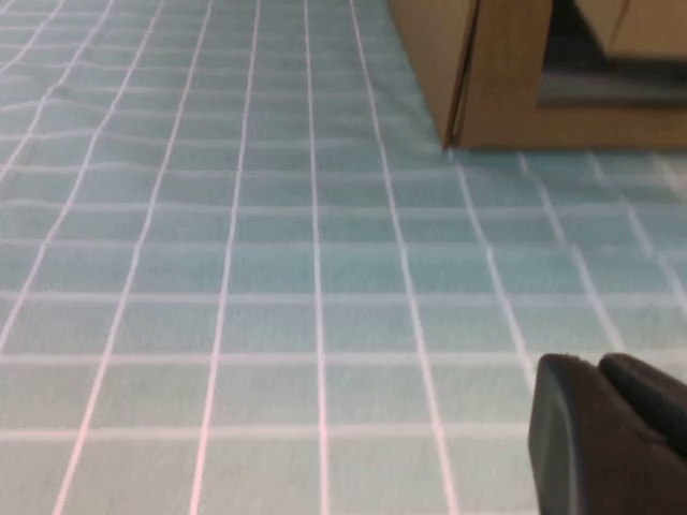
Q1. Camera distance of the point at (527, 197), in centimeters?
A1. 40.2

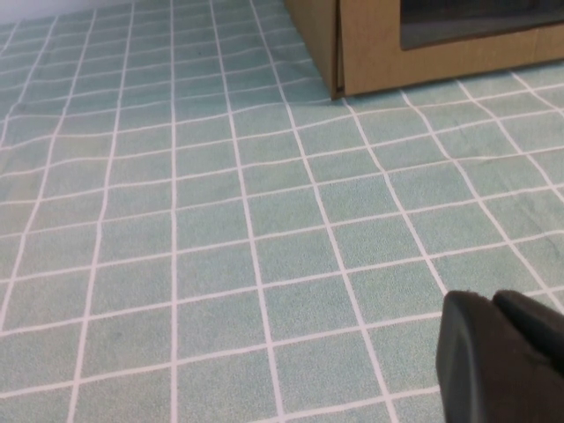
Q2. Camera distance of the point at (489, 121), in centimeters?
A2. 39.1

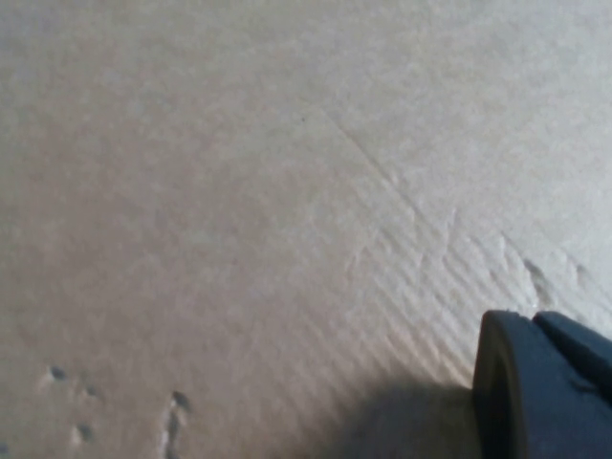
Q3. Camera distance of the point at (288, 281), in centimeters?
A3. 12.2

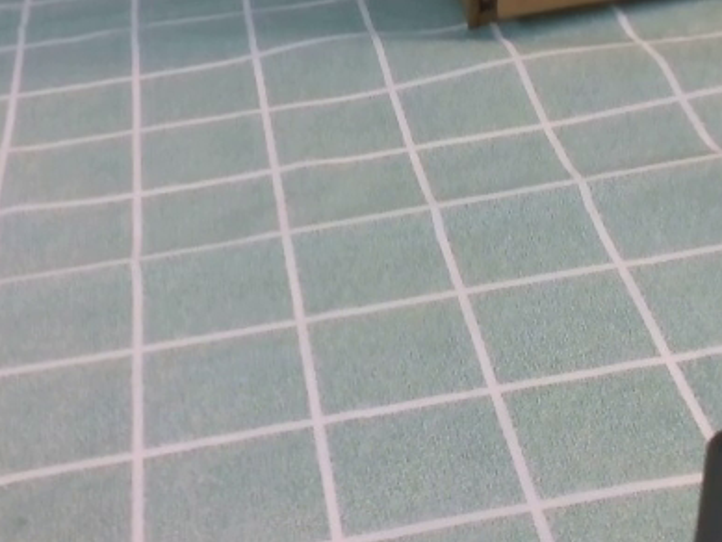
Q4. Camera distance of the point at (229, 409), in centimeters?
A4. 30.0

